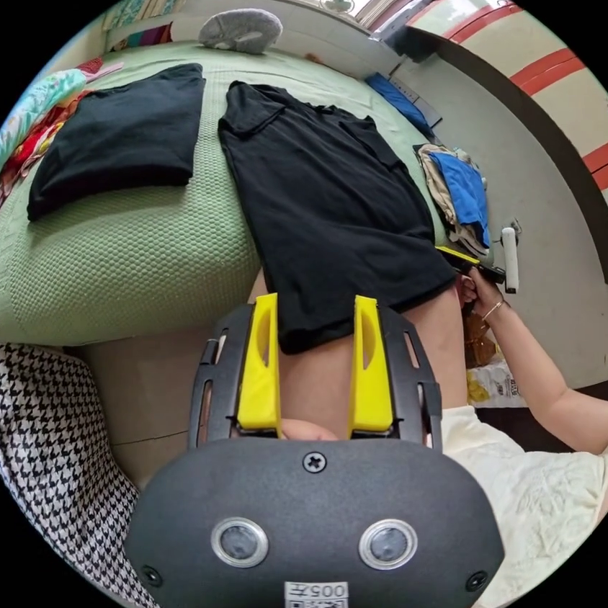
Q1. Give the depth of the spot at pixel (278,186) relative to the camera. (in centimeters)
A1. 26.3

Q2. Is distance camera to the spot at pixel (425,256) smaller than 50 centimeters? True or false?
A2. True

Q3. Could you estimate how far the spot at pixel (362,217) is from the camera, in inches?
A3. 12.2

